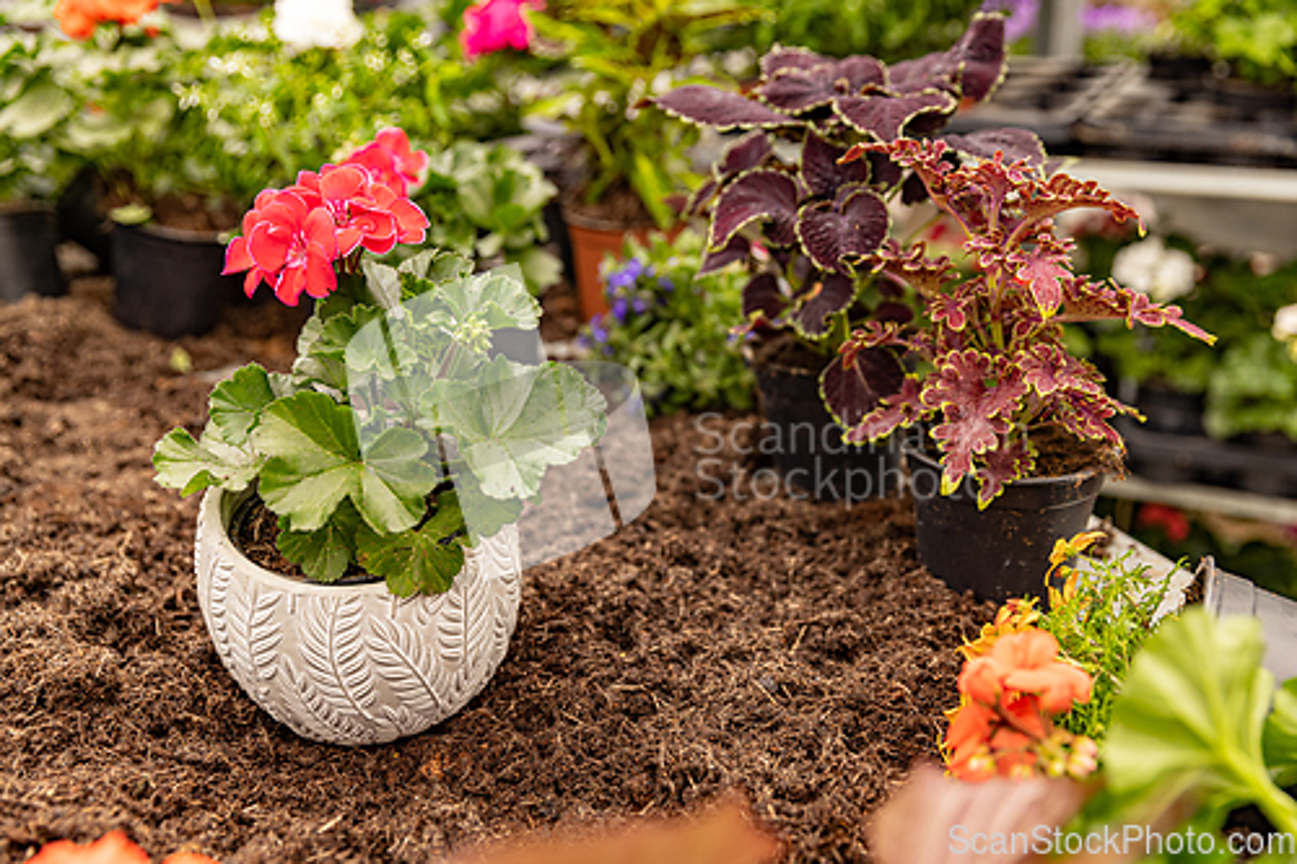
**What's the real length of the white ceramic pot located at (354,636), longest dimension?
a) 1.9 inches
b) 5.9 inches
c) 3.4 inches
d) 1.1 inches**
b

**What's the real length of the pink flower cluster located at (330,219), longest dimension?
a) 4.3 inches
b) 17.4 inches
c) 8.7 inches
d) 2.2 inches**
a

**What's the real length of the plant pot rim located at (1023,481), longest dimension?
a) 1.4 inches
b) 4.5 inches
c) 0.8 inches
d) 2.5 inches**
b

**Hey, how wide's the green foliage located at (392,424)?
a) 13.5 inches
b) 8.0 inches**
b

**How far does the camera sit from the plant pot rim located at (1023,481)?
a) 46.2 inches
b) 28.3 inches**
b

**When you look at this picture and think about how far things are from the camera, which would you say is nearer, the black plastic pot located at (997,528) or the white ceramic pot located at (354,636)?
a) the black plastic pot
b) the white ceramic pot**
b

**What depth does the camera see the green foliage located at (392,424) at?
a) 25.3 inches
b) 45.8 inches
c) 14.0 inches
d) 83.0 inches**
a

